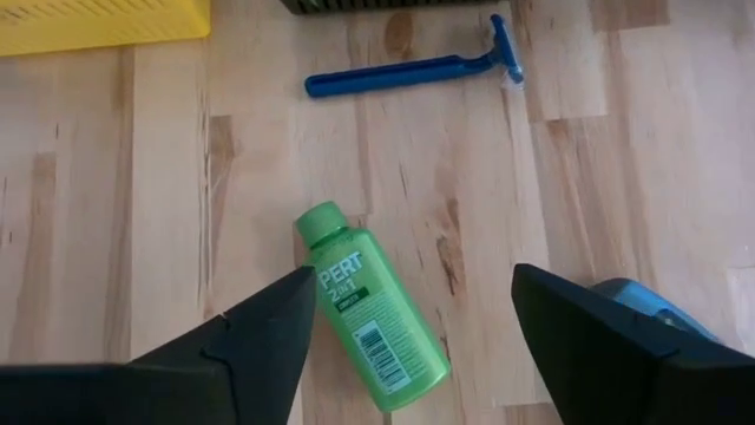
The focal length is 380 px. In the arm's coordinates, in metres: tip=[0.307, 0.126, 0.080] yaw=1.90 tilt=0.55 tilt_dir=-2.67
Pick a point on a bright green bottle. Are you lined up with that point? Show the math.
Bright green bottle: at (368, 306)
Going straight down, the gripper lands at: (421, 281)
Offset right in the image ≈ -0.024 m
Offset up in the image ≈ -0.011 m
Image right, in the arm's axes = (cos(yaw), sin(yaw)) = (cos(1.90), sin(1.90)) = (-0.323, 0.946)
Image up, in the arm's axes = (-sin(yaw), cos(yaw)) = (-0.946, -0.323)
Move = offset right · image right + offset up · image up = -0.024 · (-0.323, 0.946) + (-0.011) · (-0.946, -0.323) = (0.018, -0.019) m
New position = tip + move = (0.307, 0.126) + (0.018, -0.019) = (0.325, 0.107) m
Distance to move = √(0.018² + (-0.019)²) = 0.026 m
Lined up (within 0.02 m)? 0.026 ≥ 0.02, so no
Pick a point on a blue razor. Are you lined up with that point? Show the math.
Blue razor: at (413, 71)
Going straight down, the gripper lands at: (421, 281)
Offset right in the image ≈ -0.003 m
Offset up in the image ≈ 0.110 m
Image right, in the arm's axes = (cos(yaw), sin(yaw)) = (cos(1.90), sin(1.90)) = (-0.323, 0.946)
Image up, in the arm's axes = (-sin(yaw), cos(yaw)) = (-0.946, -0.323)
Move = offset right · image right + offset up · image up = -0.003 · (-0.323, 0.946) + 0.110 · (-0.946, -0.323) = (-0.103, -0.038) m
New position = tip + move = (0.307, 0.126) + (-0.103, -0.038) = (0.204, 0.088) m
Distance to move = √((-0.103)² + (-0.038)²) = 0.110 m
Lined up (within 0.02 m)? 0.110 ≥ 0.02, so no
